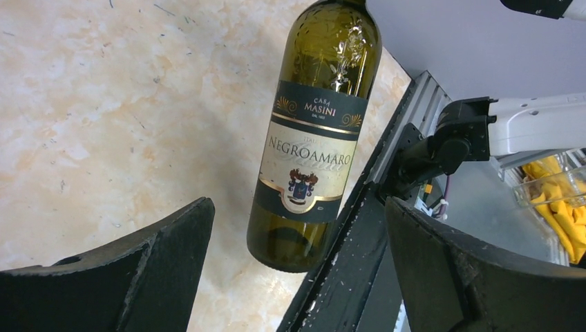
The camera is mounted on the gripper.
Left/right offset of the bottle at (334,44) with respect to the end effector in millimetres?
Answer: 25 to the right
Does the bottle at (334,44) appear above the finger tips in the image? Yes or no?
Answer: yes
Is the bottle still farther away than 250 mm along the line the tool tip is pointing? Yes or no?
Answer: no
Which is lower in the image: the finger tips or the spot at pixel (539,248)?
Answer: the spot at pixel (539,248)
